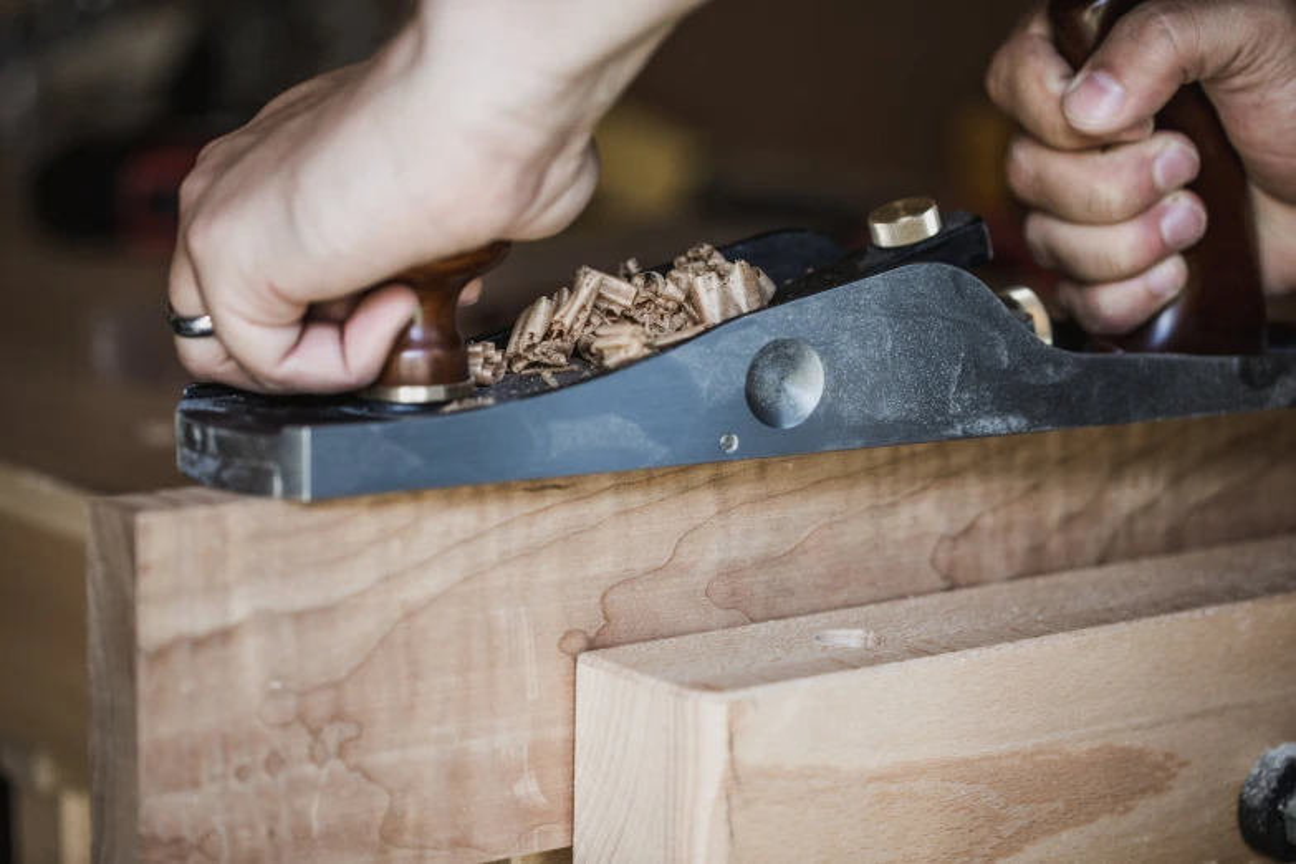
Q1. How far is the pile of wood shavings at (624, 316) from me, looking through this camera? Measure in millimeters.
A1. 631 millimeters

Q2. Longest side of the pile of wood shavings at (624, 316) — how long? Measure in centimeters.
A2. 9.0 centimeters

